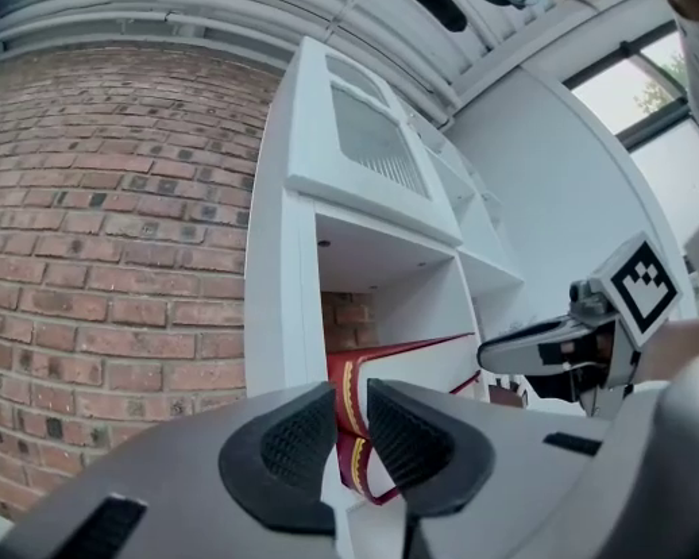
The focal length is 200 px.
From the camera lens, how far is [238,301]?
390mm

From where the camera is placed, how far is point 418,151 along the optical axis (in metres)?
0.369

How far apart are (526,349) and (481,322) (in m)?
0.886

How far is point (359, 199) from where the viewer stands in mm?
202

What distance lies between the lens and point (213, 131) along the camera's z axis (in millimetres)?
474

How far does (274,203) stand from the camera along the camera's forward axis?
19.0cm

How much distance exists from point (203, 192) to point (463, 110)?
73.85 inches

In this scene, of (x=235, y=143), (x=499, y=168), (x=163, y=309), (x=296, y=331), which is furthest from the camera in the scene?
(x=499, y=168)

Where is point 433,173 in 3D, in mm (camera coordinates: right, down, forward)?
(166, -212, 364)

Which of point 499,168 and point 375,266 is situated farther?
point 499,168

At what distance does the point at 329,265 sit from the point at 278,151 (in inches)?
6.53

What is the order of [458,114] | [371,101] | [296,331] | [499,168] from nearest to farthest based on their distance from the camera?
[296,331]
[371,101]
[499,168]
[458,114]

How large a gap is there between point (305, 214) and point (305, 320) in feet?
0.306

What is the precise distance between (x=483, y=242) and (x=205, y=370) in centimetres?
85.1

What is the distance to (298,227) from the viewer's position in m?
0.165

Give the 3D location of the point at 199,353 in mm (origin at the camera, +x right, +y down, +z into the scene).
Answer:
(-281, 135, 316)

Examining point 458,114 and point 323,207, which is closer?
point 323,207

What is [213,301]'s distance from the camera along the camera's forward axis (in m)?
0.362

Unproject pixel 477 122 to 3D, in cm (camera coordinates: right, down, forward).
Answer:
(91.5, -115.3, 112.4)

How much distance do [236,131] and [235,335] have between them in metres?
0.615

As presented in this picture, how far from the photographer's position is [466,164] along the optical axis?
878 millimetres

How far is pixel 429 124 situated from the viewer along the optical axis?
682 millimetres

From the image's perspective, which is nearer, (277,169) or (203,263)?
(277,169)
